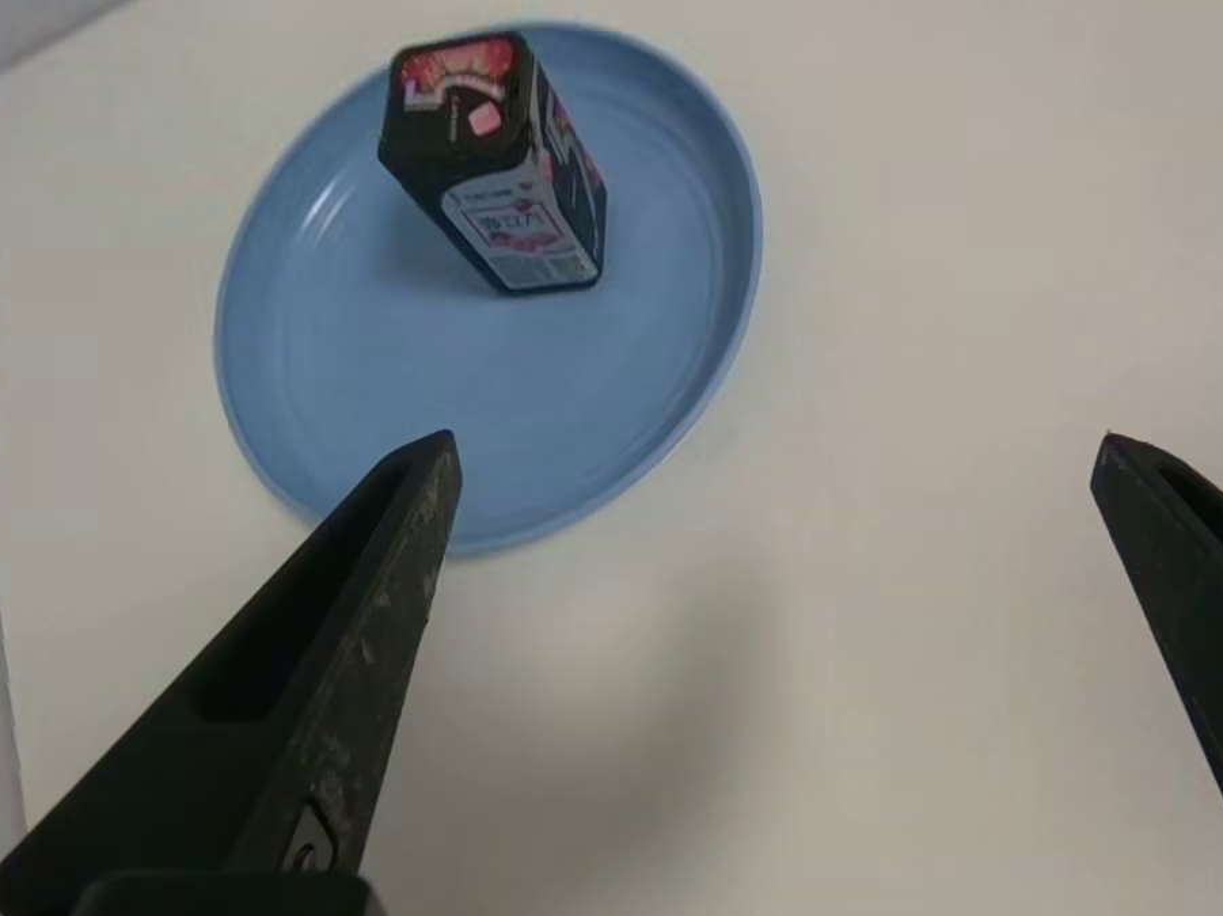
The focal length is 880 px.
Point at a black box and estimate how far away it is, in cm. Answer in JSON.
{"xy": [485, 155], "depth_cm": 23.4}
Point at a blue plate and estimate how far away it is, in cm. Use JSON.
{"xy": [376, 352], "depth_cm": 31.8}
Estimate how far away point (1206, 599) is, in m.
0.096
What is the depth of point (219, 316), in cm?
31.0
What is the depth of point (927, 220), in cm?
29.0
